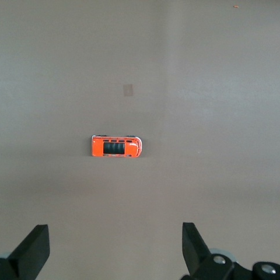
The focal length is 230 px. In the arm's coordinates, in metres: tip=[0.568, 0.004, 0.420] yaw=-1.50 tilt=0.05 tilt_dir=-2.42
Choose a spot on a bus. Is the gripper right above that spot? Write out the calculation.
Bus: pixel (116, 146)
Where the gripper would land: (122, 149)
Error right in the picture ≈ -0.016 m
Error up in the picture ≈ 0.006 m
Picture right, in the arm's axes = (cos(yaw), sin(yaw)) = (cos(-1.50), sin(-1.50)) = (0.071, -0.997)
Picture up, in the arm's axes = (-sin(yaw), cos(yaw)) = (0.997, 0.071)
Move = error right · picture right + error up · picture up = -0.016 · (0.071, -0.997) + 0.006 · (0.997, 0.071) = (0.005, 0.016) m
Target = tip + move = (0.568, 0.004) + (0.005, 0.016) = (0.573, 0.020) m
Distance to move = √(0.005² + 0.016²) = 0.017 m
Lined up (within 0.02 m)? 0.017 < 0.02, so yes
